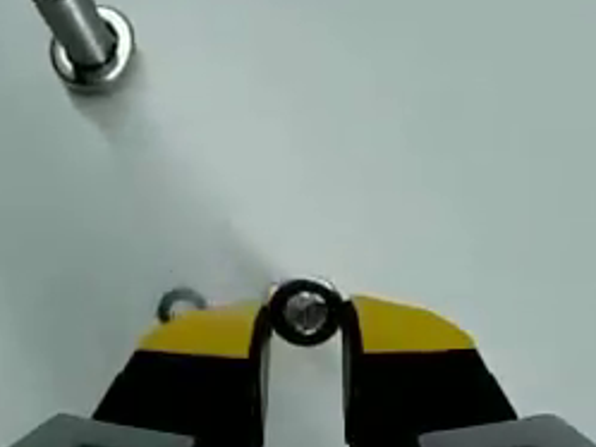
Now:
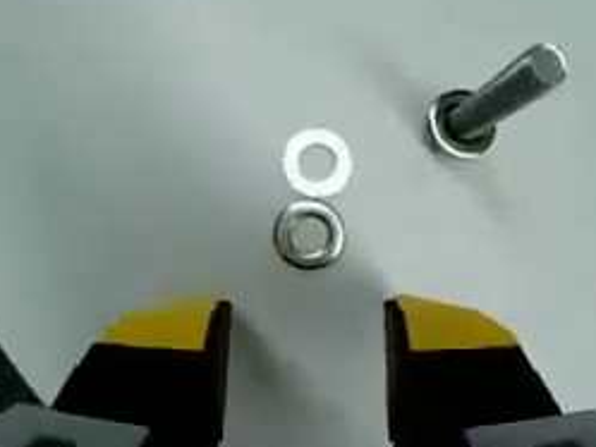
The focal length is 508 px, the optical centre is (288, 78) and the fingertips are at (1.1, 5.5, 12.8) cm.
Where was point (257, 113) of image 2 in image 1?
[166, 240]
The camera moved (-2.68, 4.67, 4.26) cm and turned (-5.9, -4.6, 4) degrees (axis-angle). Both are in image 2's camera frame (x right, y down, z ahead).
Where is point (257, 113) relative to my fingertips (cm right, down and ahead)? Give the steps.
In image 1: (166, 240)
Lens distortion: too large to triangulate
Estimated depth: about 14.6 cm
Right of the camera = (x - centre x) * depth / focal length = (257 - 288) * 14.6 / 508 = -0.9 cm
Down from the camera = (y - centre y) * depth / focal length = (113 - 78) * 14.6 / 508 = 1.0 cm
Offset = (right, down, depth) - fingertips = (-0.9, 1.0, 14.6) - (1.1, 5.5, 12.8) = (-2.0, -4.5, 1.8) cm
Would closing now pinch that exact spot? no
